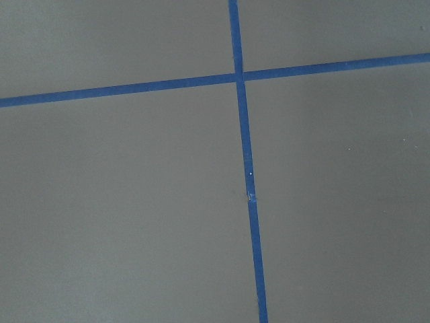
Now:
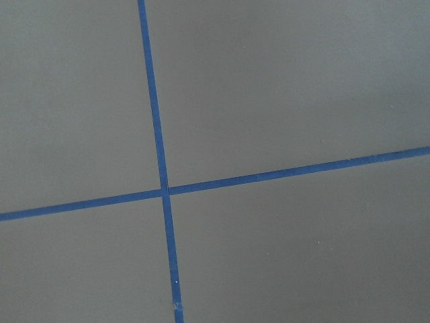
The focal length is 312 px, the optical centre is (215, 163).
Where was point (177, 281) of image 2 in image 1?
[251, 173]
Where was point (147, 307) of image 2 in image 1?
[219, 197]
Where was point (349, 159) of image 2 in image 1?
out of view
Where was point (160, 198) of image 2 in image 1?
[234, 83]
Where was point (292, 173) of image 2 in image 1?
[385, 63]
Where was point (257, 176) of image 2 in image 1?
[345, 64]
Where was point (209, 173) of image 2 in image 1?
[291, 57]
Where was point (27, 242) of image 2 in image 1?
[86, 125]
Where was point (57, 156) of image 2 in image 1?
[114, 28]
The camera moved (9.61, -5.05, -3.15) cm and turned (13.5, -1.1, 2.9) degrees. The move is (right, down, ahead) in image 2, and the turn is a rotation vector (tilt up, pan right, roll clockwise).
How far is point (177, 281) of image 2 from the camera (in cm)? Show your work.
Match in image 1: (251, 173)
Lens distortion: small
Corrected for the turn = (251, 173) rotated by (-13.5, 1.1, -2.9) degrees = (261, 247)
Parallax in x = 261 - 177 = 84 px
Pixels from centre = 261 - 215 = 46 px
Depth = (focal length × move right - pixels from centre × move ahead) / parallax = (312 × 9.61 - 46 × (-3.15)) / 84 = (2998.32 - (-144.9)) / 84 = 3143.22 / 84 = 37.4 cm
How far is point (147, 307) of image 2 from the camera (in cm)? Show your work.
Match in image 1: (219, 197)
Lens distortion: small
Corrected for the turn = (219, 197) rotated by (-13.5, 1.1, -2.9) degrees = (229, 274)
Parallax in x = 229 - 147 = 82 px
Pixels from centre = 229 - 215 = 14 px
Depth = (focal length × move right - pixels from centre × move ahead) / parallax = (312 × 9.61 - 14 × (-3.15)) / 82 = (2998.32 - (-44.1)) / 82 = 3042.42 / 82 = 37.1 cm
